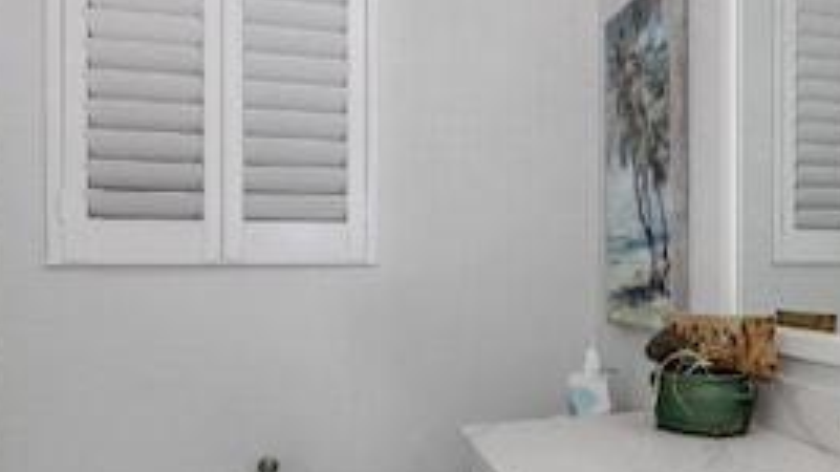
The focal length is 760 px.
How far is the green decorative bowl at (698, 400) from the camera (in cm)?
136.6
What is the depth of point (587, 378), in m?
1.812
